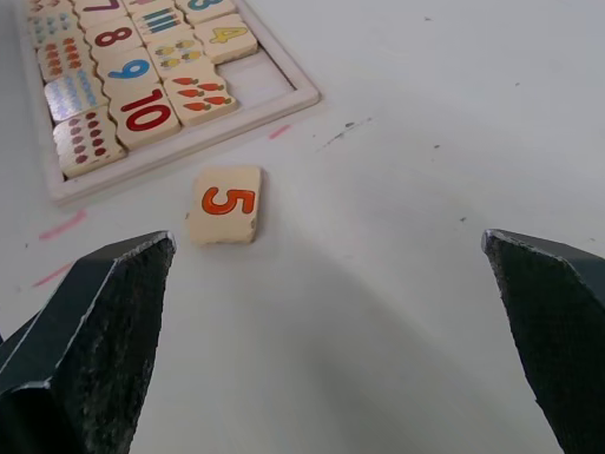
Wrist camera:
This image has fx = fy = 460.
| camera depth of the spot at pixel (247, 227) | 17.3 cm |
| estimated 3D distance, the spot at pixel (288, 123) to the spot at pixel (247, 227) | 6.1 cm |
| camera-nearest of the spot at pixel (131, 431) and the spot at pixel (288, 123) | The spot at pixel (131, 431) |
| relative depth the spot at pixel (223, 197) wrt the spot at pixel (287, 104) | -3.1 cm |
